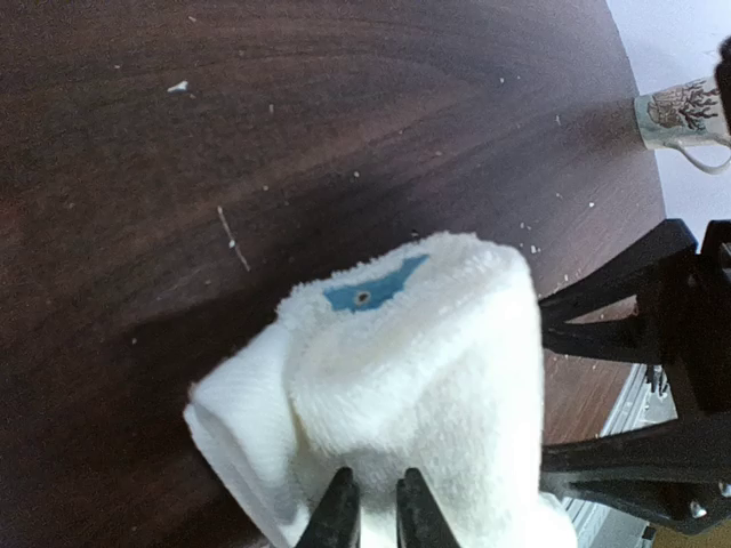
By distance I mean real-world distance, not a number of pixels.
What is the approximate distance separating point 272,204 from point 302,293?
0.03 meters

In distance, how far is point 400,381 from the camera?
78 millimetres

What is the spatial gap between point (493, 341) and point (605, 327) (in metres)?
0.10

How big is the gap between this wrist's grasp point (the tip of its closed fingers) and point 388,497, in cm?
1.2

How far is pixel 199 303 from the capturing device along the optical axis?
8.9 centimetres

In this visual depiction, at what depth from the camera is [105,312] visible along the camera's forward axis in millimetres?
74

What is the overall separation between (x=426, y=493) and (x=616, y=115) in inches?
15.97

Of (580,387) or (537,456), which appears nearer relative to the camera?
(537,456)

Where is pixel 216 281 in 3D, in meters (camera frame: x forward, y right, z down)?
(0.091, -0.040, -0.001)

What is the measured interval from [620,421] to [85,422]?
0.40 meters

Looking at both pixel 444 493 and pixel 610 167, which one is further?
pixel 610 167

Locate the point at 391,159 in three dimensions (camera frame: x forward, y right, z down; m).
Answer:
(0.127, 0.006, -0.043)

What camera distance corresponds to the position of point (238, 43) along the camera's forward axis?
0.301 feet

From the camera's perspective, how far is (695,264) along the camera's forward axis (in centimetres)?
10.9

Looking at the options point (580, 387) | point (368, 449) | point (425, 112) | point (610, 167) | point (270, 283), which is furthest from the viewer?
point (610, 167)

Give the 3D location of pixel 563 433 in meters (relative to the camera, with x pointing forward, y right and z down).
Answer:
(0.218, 0.123, 0.096)

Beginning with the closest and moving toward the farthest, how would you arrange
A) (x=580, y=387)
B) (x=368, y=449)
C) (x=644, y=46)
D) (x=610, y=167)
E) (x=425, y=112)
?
1. (x=368, y=449)
2. (x=425, y=112)
3. (x=580, y=387)
4. (x=610, y=167)
5. (x=644, y=46)

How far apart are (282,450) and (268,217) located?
0.06 m

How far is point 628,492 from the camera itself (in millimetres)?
94

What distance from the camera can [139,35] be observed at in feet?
0.24

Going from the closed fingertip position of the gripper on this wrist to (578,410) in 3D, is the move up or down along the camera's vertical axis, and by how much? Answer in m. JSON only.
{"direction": "down", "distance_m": 0.033}

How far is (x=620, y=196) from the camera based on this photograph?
0.30 metres

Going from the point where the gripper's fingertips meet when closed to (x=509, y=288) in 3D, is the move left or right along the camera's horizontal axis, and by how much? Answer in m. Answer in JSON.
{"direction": "right", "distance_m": 0.029}

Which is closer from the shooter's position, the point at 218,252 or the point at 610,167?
the point at 218,252

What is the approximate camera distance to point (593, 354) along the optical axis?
0.14 meters

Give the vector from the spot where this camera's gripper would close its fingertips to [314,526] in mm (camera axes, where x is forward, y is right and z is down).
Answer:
(-27, -13, -5)

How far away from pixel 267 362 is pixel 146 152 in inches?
2.34
